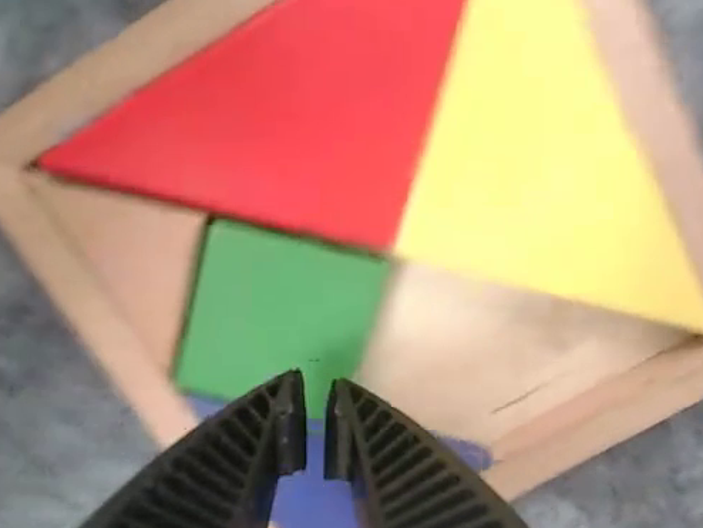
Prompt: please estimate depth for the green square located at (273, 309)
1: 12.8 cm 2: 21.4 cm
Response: 1

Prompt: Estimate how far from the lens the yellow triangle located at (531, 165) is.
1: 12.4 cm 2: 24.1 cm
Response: 1

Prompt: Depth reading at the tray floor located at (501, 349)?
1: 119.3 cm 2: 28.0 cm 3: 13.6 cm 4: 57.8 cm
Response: 3

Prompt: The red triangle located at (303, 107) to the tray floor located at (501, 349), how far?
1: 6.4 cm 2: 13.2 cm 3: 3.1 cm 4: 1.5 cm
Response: 1

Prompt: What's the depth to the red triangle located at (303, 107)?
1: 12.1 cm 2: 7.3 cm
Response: 1

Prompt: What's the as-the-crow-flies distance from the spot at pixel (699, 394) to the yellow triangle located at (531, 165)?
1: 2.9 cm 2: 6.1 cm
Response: 2

